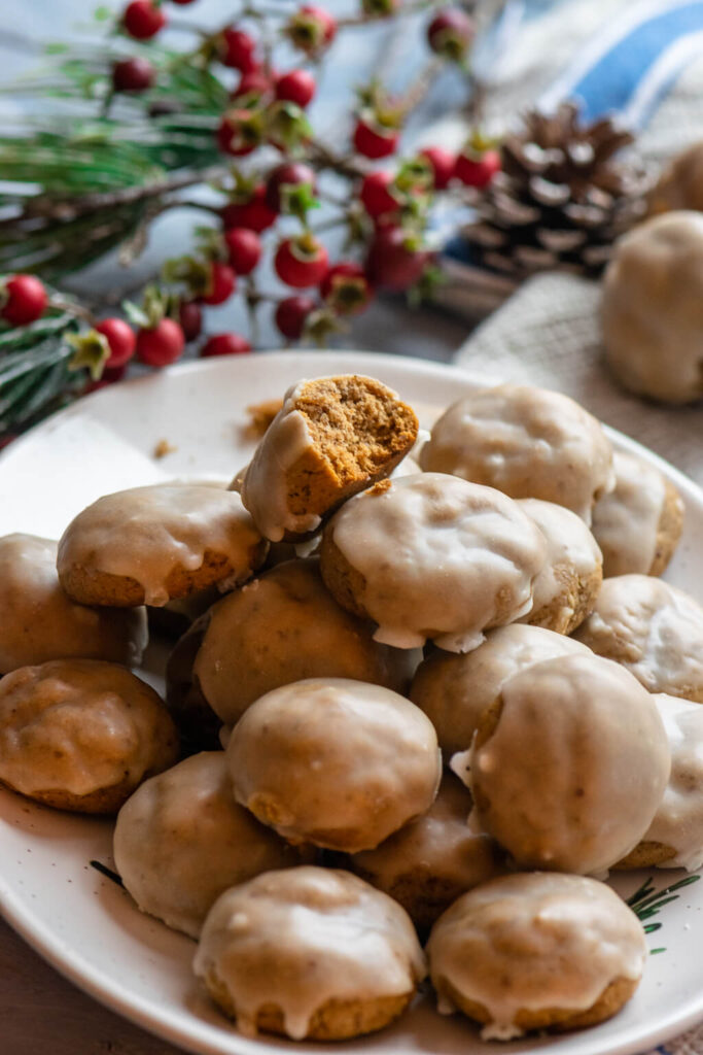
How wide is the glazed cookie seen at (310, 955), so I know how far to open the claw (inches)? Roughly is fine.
To fit around the glazed cookie seen at (310, 955), the fingers should spread 2 in.

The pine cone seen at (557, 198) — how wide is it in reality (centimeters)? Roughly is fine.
The width across the pine cone seen at (557, 198) works out to 5 cm.

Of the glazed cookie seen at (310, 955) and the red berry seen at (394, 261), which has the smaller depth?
Of the glazed cookie seen at (310, 955) and the red berry seen at (394, 261), nearest the camera position is the glazed cookie.

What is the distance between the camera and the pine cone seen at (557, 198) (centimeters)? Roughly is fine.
From the lens, the pine cone seen at (557, 198) is about 61 cm away.

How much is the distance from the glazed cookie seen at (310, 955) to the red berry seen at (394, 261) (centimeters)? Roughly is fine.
Going straight from the glazed cookie seen at (310, 955) to the red berry seen at (394, 261) covers 27 cm.

